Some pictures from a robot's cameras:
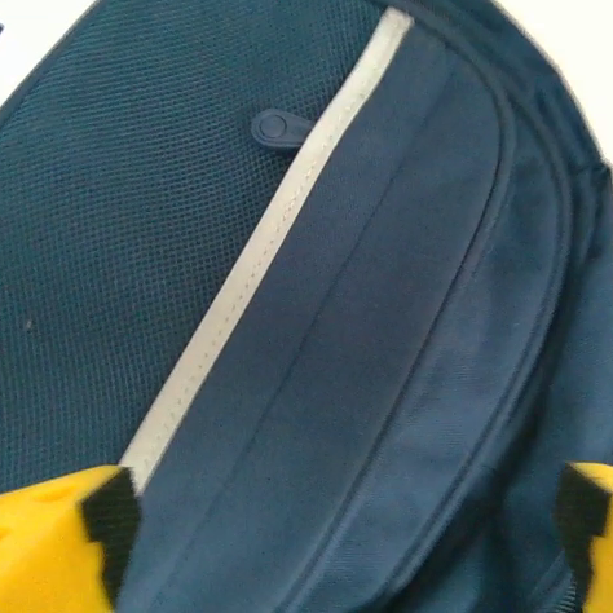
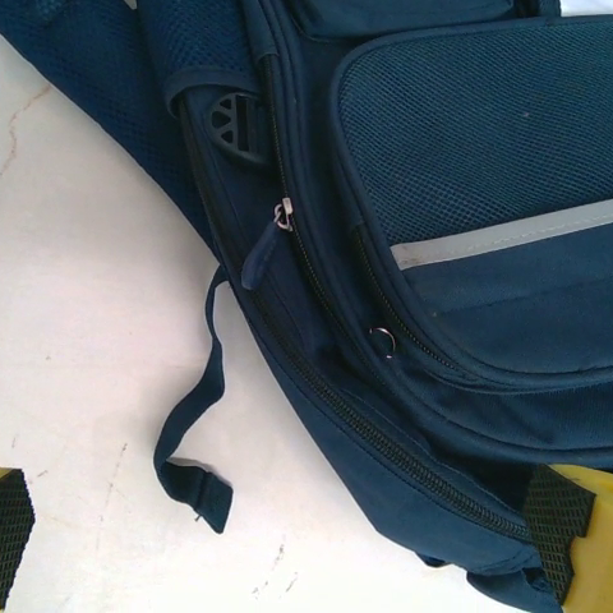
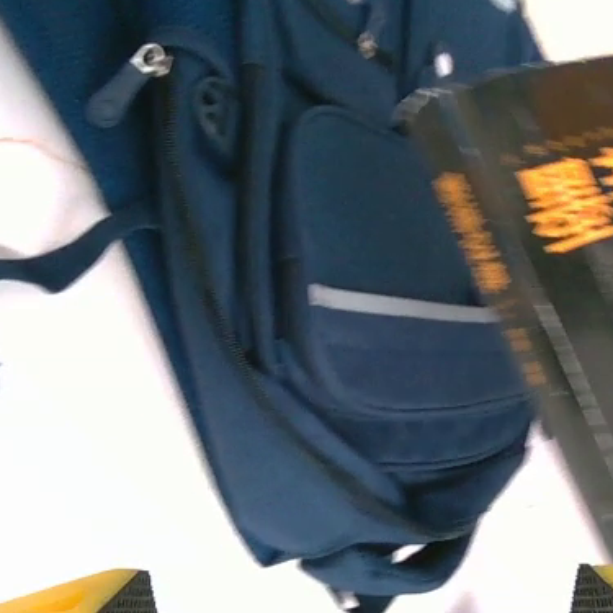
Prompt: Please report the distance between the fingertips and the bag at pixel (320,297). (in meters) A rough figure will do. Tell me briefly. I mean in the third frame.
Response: The bag at pixel (320,297) is 0.21 m away.

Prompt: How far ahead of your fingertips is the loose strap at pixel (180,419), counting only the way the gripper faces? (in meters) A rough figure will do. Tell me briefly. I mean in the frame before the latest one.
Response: Roughly 0.12 m.

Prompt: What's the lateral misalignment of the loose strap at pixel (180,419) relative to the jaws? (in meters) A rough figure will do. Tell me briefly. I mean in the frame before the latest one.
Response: I'd say 0.04 m to the left.

